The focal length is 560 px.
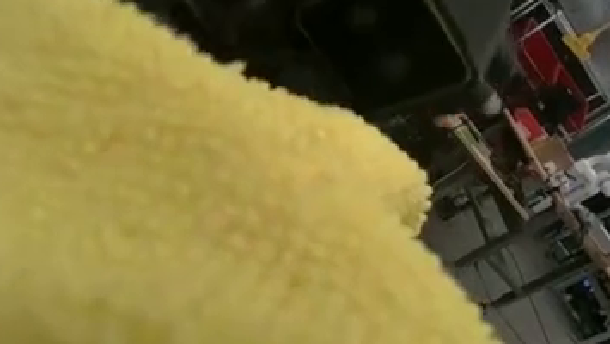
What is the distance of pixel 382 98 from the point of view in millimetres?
173

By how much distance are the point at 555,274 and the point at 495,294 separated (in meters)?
0.432

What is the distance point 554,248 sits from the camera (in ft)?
13.373

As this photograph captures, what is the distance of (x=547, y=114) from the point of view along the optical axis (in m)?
4.314

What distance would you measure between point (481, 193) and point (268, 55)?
4.270m

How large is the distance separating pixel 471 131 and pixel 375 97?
340.0cm

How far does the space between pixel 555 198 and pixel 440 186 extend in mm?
730

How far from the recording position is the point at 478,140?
3.453m

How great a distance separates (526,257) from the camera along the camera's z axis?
4.095 metres

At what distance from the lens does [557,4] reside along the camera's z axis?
14.444 ft

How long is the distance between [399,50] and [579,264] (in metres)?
4.224

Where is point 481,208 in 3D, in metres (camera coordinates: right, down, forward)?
(1.283, 0.272, 4.124)

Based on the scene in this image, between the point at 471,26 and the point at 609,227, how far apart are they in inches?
172.64

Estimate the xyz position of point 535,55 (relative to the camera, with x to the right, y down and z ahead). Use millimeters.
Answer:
(1744, -877, 4353)

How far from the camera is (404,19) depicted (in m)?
0.155

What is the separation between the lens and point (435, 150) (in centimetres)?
424.5

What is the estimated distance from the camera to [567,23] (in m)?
4.501

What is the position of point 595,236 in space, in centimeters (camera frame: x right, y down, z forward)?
(187.6, 42.0, 367.9)
